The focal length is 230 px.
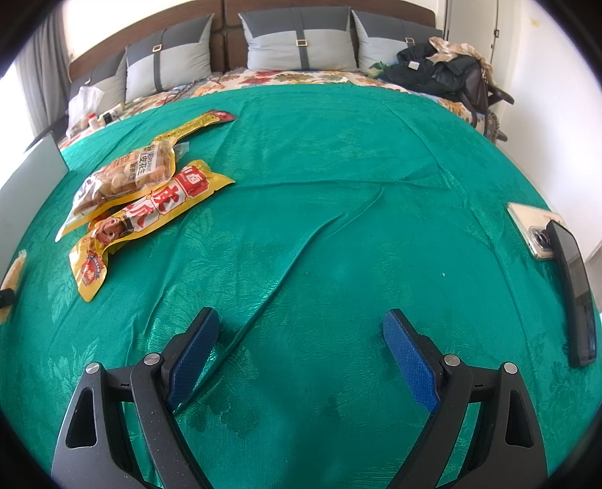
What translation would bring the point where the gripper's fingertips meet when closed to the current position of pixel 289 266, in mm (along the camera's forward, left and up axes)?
(5, 6, 26)

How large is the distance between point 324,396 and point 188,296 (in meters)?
0.092

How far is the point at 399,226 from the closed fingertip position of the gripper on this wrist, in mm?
91

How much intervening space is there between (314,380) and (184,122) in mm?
386

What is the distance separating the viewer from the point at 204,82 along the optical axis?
801 mm

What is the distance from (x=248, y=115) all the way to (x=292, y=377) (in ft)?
1.058

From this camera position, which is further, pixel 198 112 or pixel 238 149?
pixel 198 112

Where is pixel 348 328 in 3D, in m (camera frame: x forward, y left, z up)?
(0.111, -0.025, -0.040)

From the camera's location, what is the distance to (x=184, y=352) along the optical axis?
0.073 metres

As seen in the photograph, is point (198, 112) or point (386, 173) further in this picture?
point (198, 112)

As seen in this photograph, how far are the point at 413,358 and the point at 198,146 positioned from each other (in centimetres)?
28.0

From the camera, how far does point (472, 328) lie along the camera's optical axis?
10.4 centimetres

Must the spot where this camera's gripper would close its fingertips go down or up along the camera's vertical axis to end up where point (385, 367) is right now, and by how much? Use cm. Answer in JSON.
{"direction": "down", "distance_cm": 2.2}

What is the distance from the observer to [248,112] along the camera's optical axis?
0.977 ft

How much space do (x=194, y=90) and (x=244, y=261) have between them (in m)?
0.968

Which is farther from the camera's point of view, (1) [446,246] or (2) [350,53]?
(2) [350,53]

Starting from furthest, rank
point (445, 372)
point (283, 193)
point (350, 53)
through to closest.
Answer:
point (350, 53), point (283, 193), point (445, 372)

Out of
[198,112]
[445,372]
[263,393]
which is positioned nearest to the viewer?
[445,372]

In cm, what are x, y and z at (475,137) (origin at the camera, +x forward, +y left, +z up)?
(28.1, -31.1, 19.5)

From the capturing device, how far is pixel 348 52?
84.3 cm

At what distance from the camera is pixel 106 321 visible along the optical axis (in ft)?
0.357

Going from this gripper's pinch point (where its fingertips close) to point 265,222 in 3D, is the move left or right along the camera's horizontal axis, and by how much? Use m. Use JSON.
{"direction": "left", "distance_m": 0.023}

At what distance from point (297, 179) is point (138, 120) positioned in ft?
1.459

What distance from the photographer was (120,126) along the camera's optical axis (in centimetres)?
36.1

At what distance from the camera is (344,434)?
0.079 metres

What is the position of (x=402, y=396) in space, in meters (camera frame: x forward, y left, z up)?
(0.087, -0.050, -0.071)

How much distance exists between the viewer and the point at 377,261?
135mm
